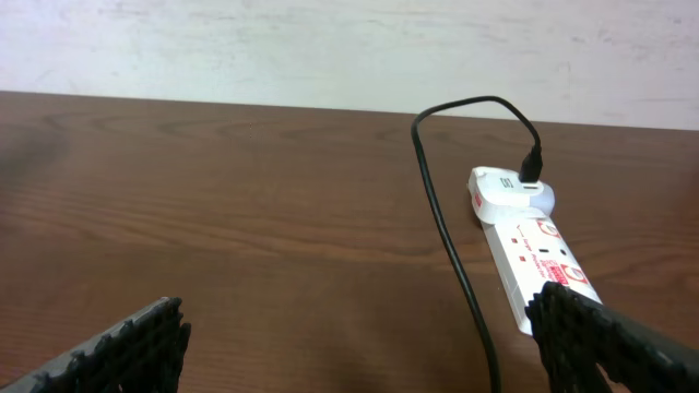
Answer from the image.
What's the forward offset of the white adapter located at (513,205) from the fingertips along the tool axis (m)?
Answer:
0.216
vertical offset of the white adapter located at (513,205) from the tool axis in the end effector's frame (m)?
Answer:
down 0.071
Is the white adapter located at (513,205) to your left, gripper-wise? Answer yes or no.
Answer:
no
